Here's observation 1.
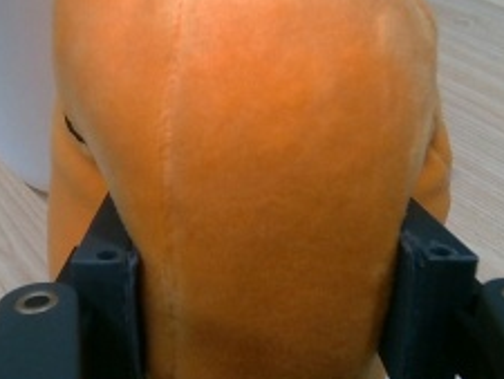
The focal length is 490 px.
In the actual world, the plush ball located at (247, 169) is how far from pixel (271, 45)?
About 0.7 inches

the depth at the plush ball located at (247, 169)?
About 2.6 inches

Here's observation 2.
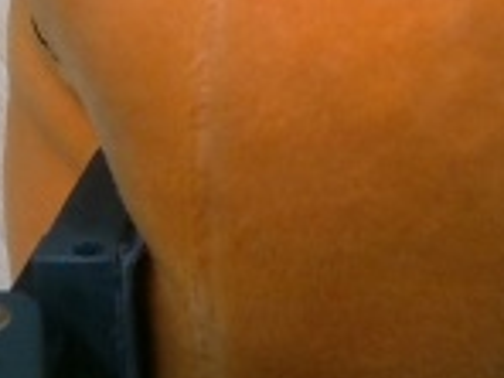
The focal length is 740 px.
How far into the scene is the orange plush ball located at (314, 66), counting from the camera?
About 2.5 inches

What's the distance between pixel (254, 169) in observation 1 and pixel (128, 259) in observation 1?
About 0.9 inches

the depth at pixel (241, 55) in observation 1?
About 2.5 inches

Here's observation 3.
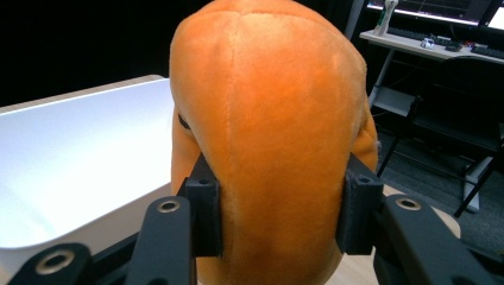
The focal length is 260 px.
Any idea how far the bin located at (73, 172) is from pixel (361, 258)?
About 15.2 inches

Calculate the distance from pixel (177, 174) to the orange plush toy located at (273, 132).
About 2.0 inches

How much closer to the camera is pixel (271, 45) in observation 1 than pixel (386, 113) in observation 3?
72.4 inches

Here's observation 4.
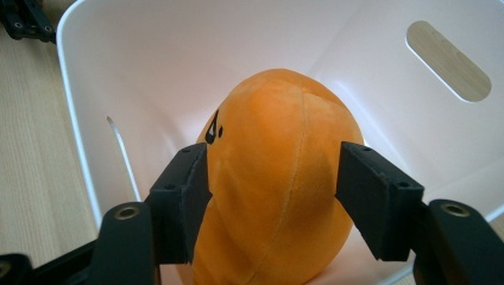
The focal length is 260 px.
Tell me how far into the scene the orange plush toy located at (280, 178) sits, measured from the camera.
About 3.5 inches

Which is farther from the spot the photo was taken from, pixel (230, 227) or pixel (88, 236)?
Pixel (88, 236)

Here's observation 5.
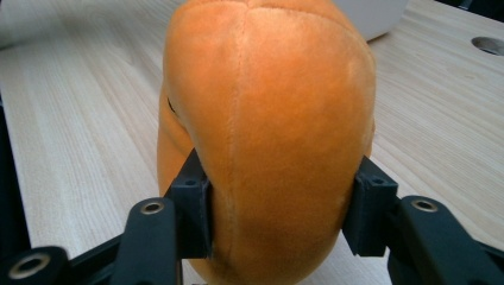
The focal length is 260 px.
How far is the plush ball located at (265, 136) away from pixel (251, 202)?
About 0.8 inches

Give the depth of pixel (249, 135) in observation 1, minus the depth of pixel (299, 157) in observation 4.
-1.0 inches

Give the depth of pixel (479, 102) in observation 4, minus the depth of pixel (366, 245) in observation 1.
4.6 inches

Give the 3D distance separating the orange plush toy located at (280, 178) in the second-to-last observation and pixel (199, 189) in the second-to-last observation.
About 1.1 inches

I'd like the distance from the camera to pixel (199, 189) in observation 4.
About 3.3 inches

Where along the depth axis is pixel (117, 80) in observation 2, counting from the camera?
About 2.8 inches

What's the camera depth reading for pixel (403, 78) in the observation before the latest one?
About 9.4 inches

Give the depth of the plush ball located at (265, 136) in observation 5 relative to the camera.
About 2.6 inches

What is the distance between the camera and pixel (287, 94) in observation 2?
About 2.6 inches

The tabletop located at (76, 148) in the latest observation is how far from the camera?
About 8.6 inches

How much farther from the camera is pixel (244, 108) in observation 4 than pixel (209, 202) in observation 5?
0.8 inches

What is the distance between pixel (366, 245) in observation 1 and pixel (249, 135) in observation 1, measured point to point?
About 1.0 inches

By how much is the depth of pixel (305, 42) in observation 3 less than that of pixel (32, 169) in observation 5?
5.3 inches

